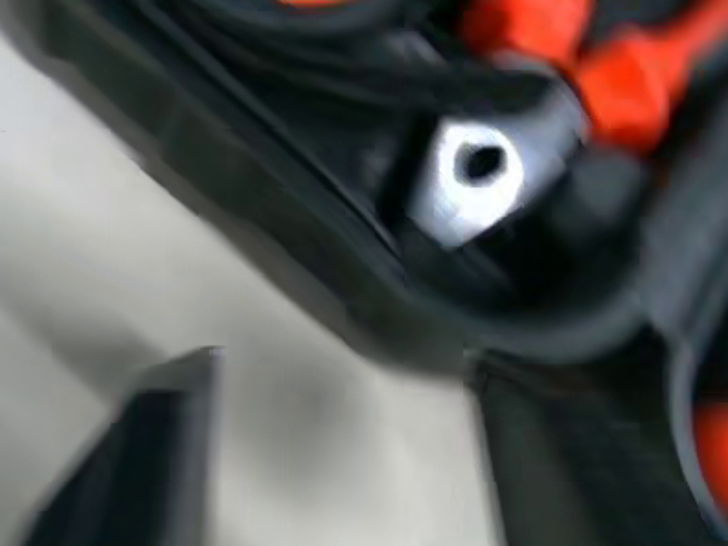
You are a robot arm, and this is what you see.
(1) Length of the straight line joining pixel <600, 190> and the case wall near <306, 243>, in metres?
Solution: About 0.055 m, straight-line.
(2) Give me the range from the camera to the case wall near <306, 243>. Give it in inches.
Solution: Around 4.9 in.
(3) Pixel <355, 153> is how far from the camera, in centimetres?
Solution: The camera is 13.0 cm from pixel <355, 153>.
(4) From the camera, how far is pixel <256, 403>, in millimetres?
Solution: That's 120 mm.
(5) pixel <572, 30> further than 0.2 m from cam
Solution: no
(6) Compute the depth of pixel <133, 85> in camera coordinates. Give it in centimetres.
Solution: 12.5 cm from the camera.
